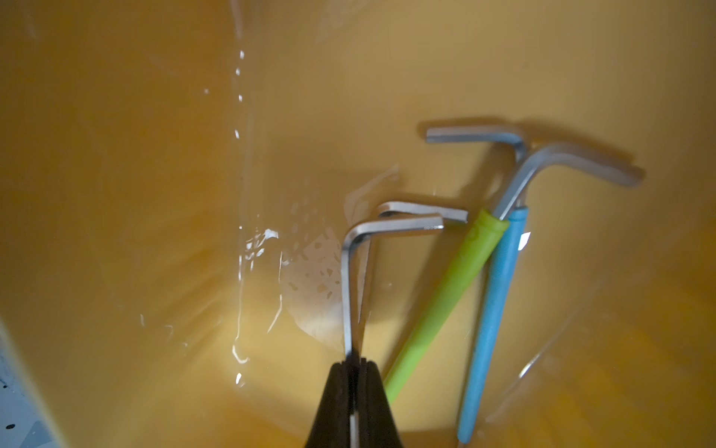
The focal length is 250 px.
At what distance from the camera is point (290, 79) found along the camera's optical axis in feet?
0.249

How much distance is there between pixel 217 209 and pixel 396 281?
0.073m

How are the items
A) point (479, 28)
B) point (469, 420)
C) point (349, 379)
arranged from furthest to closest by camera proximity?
point (469, 420), point (349, 379), point (479, 28)

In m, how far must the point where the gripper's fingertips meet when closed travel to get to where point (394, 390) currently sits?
0.032

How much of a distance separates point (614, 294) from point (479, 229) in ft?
0.155

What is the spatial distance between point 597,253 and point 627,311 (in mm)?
20

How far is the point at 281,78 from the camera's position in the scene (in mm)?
76

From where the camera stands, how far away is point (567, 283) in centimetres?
8.3

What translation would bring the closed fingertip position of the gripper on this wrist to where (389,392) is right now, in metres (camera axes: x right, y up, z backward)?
(0.016, -0.019, -0.021)

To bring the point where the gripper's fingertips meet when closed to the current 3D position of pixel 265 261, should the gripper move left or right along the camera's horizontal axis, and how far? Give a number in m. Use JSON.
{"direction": "left", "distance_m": 0.038}

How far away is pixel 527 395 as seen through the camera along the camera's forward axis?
102mm

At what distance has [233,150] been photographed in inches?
3.40

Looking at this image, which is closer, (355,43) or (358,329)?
(355,43)

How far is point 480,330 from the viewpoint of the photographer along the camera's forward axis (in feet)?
0.314

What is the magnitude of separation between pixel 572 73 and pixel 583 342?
8.1 centimetres

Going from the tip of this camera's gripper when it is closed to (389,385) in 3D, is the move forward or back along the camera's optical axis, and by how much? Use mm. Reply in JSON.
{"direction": "forward", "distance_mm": 20}

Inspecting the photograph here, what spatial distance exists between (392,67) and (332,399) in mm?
91

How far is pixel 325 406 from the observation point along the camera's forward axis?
0.071 metres

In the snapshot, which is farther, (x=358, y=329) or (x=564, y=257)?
(x=358, y=329)

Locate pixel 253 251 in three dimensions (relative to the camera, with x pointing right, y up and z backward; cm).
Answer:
(-4.3, -0.8, -10.7)

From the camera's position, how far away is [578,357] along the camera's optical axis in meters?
0.087

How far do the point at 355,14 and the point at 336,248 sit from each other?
6.8cm

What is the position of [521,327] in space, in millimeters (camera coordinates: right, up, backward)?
(63, -34, -94)

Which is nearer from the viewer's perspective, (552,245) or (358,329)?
(552,245)

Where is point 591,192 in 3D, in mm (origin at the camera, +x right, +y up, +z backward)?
(66, 10, -70)

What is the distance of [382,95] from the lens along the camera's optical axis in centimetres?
7.3

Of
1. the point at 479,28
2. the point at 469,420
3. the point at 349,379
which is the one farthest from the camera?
the point at 469,420
